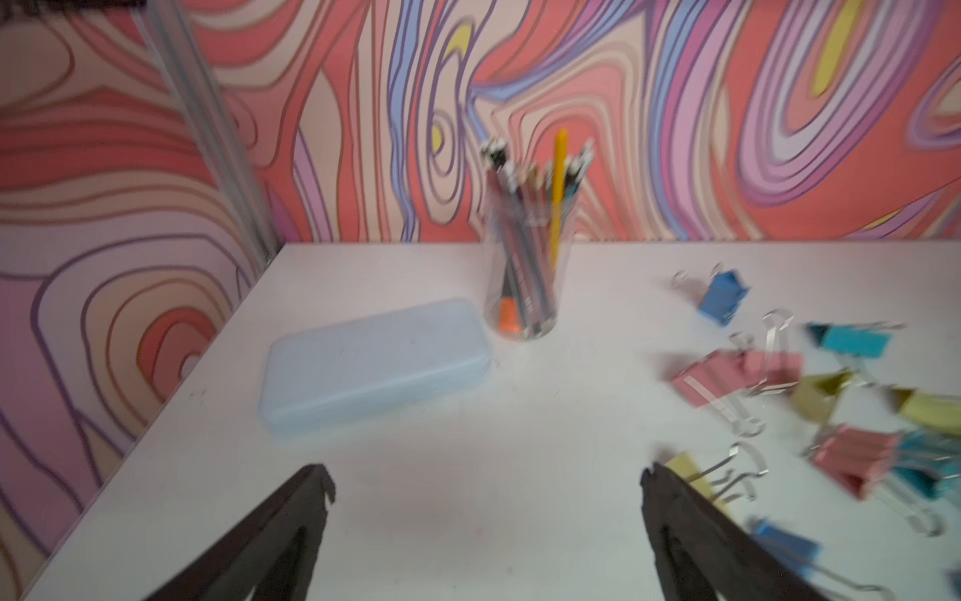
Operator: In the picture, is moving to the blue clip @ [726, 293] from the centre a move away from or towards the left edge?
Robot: away from
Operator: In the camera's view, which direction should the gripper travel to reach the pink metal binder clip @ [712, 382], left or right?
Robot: right
